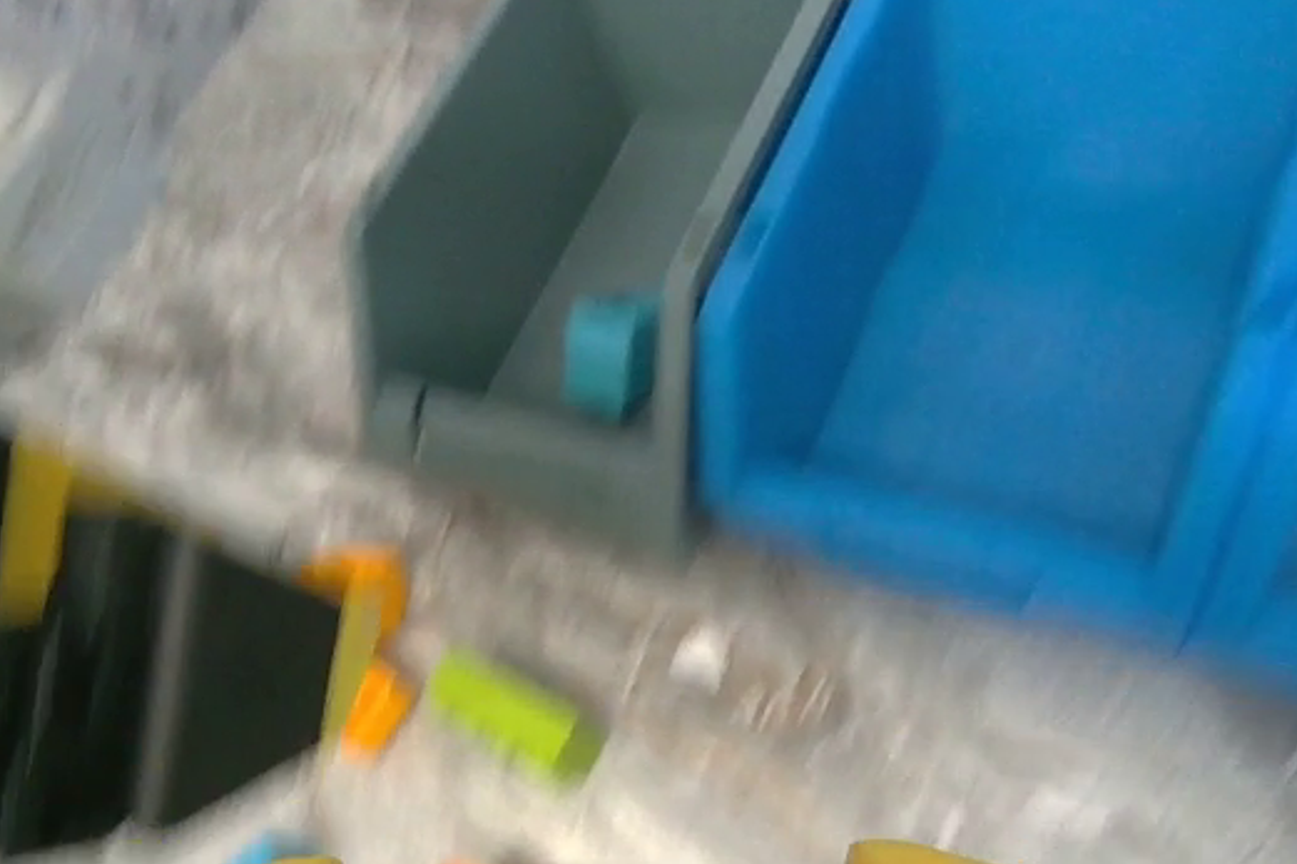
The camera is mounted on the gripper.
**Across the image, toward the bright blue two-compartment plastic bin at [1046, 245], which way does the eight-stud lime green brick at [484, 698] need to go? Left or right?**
Right.

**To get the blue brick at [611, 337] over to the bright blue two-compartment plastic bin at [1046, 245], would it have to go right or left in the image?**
Right.

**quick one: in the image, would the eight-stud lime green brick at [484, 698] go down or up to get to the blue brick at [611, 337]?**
Up.

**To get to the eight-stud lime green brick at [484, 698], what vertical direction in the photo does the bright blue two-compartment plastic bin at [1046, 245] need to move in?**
Down.

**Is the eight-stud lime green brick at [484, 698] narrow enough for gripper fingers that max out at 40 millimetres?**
Yes.

